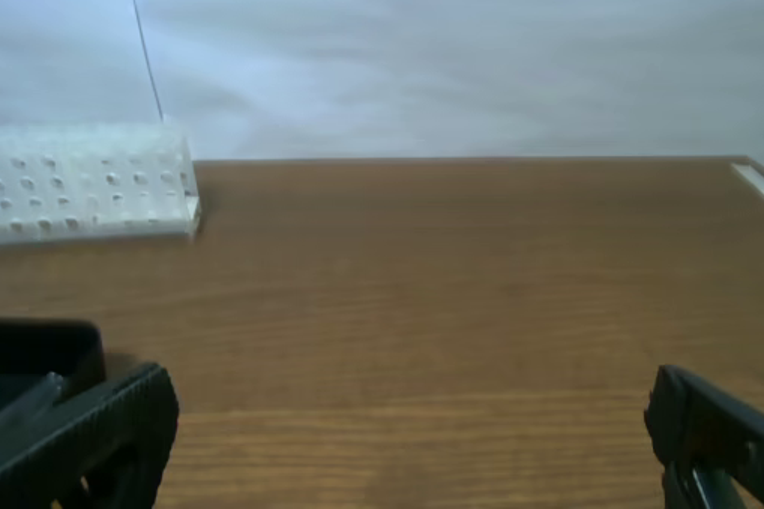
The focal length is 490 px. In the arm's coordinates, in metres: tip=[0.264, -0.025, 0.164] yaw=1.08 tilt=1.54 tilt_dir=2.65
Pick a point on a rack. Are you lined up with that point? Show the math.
Rack: pixel (75, 186)
Spot straight below the gripper: below the picture
Error right in the picture ≈ -0.289 m
Error up in the picture ≈ 0.308 m
Picture right, in the arm's axes = (cos(yaw), sin(yaw)) = (cos(1.08), sin(1.08)) = (0.471, 0.882)
Picture up, in the arm's axes = (-sin(yaw), cos(yaw)) = (-0.882, 0.471)
Move = error right × picture right + error up × picture up = -0.289 × (0.471, 0.882) + 0.308 × (-0.882, 0.471) = (-0.408, -0.110) m
New position = tip + move = (0.264, -0.025) + (-0.408, -0.110) = (-0.144, -0.135) m
Distance to move = √((-0.408)² + (-0.110)²) = 0.423 m
Lined up (within 0.02 m)? 0.423 ≥ 0.02, so no
